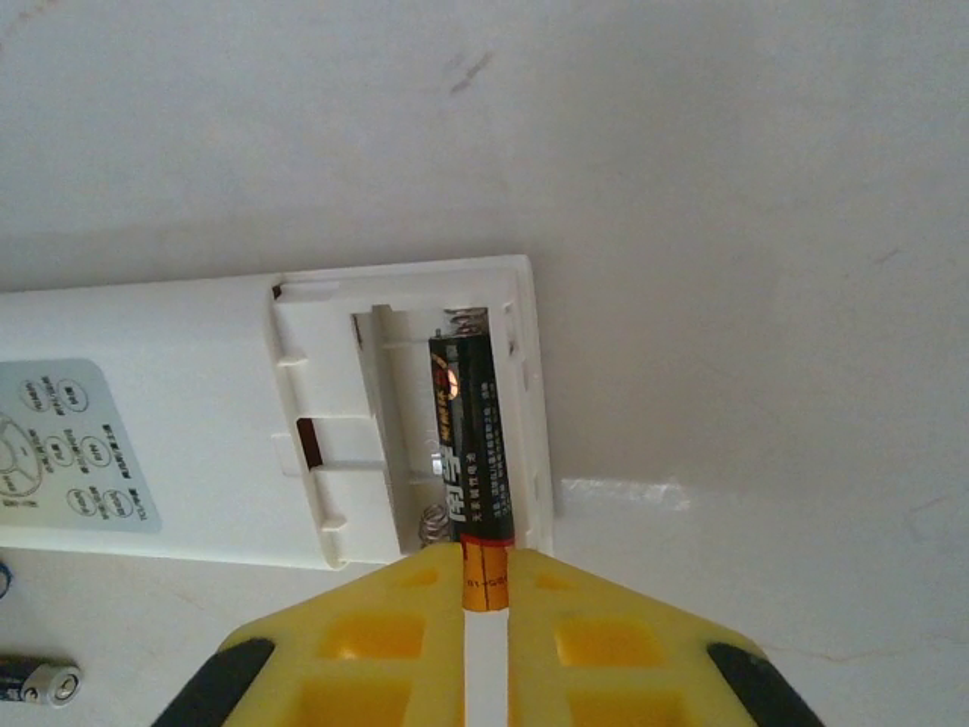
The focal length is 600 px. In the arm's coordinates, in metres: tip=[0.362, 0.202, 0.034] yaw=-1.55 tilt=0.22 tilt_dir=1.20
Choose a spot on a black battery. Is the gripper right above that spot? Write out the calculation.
Black battery: pixel (470, 447)
Going straight down, the gripper lands at: (509, 508)
Error right in the picture ≈ -0.004 m
Error up in the picture ≈ 0.021 m
Picture right, in the arm's axes = (cos(yaw), sin(yaw)) = (cos(-1.55), sin(-1.55)) = (0.021, -1.000)
Picture up, in the arm's axes = (-sin(yaw), cos(yaw)) = (1.000, 0.021)
Move = error right * picture right + error up * picture up = -0.004 * (0.021, -1.000) + 0.021 * (1.000, 0.021) = (0.021, 0.004) m
Target = tip + move = (0.362, 0.202) + (0.021, 0.004) = (0.383, 0.206) m
Length of the move = sqrt(0.021^2 + 0.004^2) = 0.021 m
Lined up (within 0.02 m)? 0.021 >= 0.02, so no
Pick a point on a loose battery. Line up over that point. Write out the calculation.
Loose battery: pixel (37, 682)
Going straight down, the gripper lands at: (509, 508)
Error right in the picture ≈ -0.128 m
Error up in the picture ≈ -0.073 m
Picture right, in the arm's axes = (cos(yaw), sin(yaw)) = (cos(-1.55), sin(-1.55)) = (0.021, -1.000)
Picture up, in the arm's axes = (-sin(yaw), cos(yaw)) = (1.000, 0.021)
Move = error right * picture right + error up * picture up = -0.128 * (0.021, -1.000) + (-0.073) * (1.000, 0.021) = (-0.076, 0.126) m
Target = tip + move = (0.362, 0.202) + (-0.076, 0.126) = (0.286, 0.328) m
Length of the move = sqrt((-0.076)^2 + 0.126^2) = 0.147 m
Lined up to begin with (within 0.02 m)? 0.147 >= 0.02, so no
